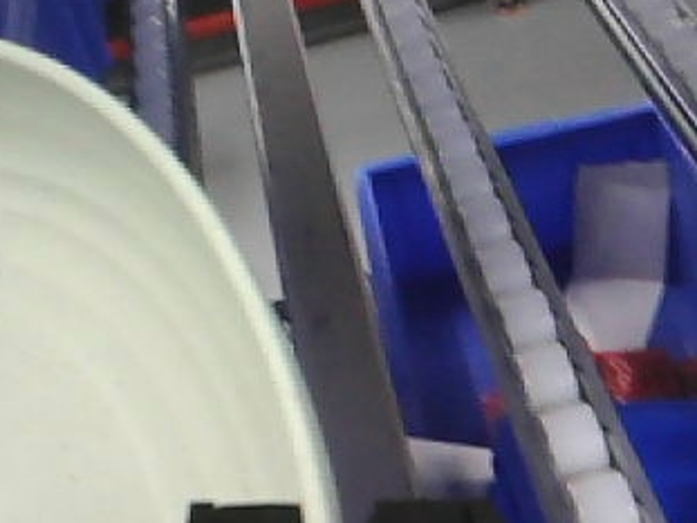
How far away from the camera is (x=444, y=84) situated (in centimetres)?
65.0

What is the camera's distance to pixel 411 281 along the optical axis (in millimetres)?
1261

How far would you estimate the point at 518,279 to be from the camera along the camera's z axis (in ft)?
1.701

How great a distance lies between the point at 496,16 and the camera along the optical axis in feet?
8.677

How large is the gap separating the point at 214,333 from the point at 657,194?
3.432 feet

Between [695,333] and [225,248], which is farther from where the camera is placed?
[695,333]

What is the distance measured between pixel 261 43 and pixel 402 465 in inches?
13.45

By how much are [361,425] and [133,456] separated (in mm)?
253

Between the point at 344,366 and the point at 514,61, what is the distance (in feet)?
6.875

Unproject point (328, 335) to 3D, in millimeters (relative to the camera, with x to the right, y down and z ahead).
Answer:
(-9, 32, 479)

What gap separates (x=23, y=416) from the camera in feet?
0.667

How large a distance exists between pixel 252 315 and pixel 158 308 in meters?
0.034

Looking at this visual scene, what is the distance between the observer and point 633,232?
117.4cm

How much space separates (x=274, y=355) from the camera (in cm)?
14.9

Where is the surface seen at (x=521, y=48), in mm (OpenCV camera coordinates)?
(387, -478, 2499)

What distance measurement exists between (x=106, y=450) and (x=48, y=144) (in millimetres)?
54

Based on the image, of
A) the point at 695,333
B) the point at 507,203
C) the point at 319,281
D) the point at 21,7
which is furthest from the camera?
the point at 695,333

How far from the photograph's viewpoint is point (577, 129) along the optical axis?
1167 millimetres

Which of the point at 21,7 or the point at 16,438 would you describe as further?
the point at 21,7

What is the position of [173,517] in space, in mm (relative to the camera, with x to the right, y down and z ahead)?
(-28, 42, 180)

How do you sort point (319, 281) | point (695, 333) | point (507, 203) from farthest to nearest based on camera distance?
point (695, 333) > point (507, 203) > point (319, 281)

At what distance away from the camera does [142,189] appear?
0.179m

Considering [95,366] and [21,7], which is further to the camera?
[21,7]
